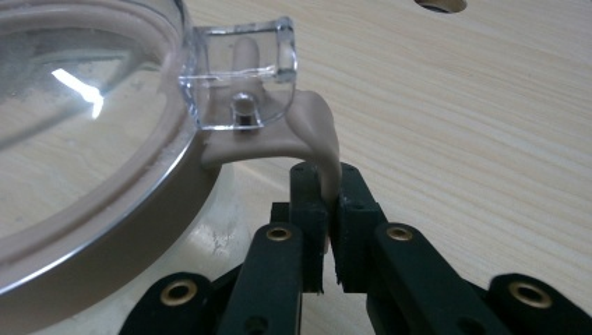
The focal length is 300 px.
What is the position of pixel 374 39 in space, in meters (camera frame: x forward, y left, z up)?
(0.237, -0.062, 0.100)

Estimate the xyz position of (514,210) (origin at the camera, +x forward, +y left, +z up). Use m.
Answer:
(0.153, -0.111, -0.022)

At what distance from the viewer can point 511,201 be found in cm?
15.6

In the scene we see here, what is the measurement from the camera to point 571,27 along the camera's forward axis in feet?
0.845

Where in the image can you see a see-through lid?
(77,105)

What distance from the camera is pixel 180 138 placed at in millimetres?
77

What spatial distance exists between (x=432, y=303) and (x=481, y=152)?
0.153 m

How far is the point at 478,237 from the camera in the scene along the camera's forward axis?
14.3cm

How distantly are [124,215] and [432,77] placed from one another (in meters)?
0.210

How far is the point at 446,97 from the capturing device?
20.1cm

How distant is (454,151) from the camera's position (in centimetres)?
17.4

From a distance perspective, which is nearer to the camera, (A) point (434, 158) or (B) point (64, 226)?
(B) point (64, 226)

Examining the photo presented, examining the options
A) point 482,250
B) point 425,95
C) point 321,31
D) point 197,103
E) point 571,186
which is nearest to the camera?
point 197,103

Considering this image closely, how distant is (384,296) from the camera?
0.070m

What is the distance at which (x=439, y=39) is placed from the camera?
0.240 m

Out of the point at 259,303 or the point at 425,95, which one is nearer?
the point at 259,303

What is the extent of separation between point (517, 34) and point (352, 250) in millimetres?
275
